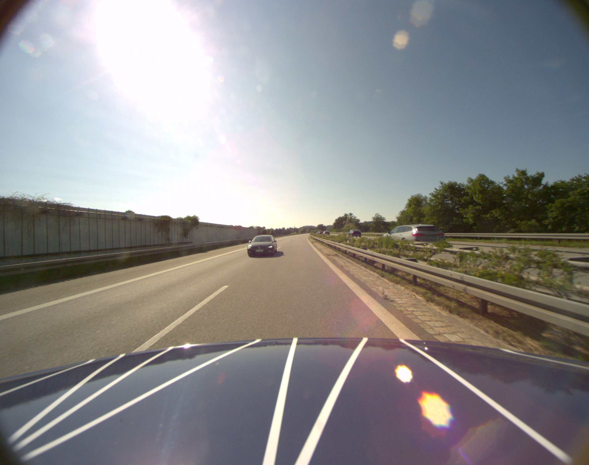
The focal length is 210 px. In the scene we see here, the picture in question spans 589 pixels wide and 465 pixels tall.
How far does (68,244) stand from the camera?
983 centimetres

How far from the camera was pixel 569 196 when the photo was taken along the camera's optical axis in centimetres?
2933

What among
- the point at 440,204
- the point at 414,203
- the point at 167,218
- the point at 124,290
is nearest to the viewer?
the point at 124,290

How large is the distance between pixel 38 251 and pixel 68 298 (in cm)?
552

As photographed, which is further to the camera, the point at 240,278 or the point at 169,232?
the point at 169,232

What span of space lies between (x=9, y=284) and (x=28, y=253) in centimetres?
207

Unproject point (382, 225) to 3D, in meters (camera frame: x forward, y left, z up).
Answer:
(71.49, -30.01, 3.34)

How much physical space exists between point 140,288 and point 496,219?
163ft

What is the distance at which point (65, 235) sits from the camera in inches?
383

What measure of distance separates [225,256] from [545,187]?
166 feet

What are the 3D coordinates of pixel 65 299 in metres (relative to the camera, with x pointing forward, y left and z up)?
(5.67, 6.31, -1.77)

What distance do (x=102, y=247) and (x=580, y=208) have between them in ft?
176

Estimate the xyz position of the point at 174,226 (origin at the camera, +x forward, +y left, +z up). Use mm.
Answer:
(18119, 10628, 762)

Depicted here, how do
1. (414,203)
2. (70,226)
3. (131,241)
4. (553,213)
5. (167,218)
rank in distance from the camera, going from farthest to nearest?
(414,203) > (553,213) > (167,218) > (131,241) > (70,226)

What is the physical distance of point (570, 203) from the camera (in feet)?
95.1

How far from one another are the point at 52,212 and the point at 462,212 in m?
57.7

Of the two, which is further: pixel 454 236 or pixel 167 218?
pixel 167 218

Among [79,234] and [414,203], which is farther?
[414,203]

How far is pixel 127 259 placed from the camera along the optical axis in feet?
35.2

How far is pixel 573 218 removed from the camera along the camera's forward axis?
28.6m

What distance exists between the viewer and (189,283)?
23.7ft

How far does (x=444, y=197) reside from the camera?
148 ft

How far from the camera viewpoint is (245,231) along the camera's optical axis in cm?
4361
